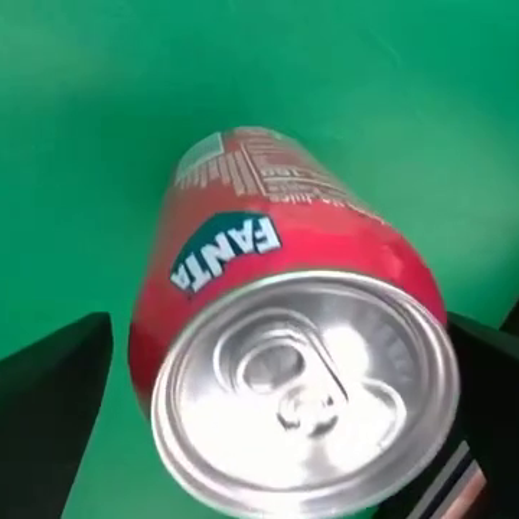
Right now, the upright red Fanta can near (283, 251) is 36 millimeters from the gripper tips.
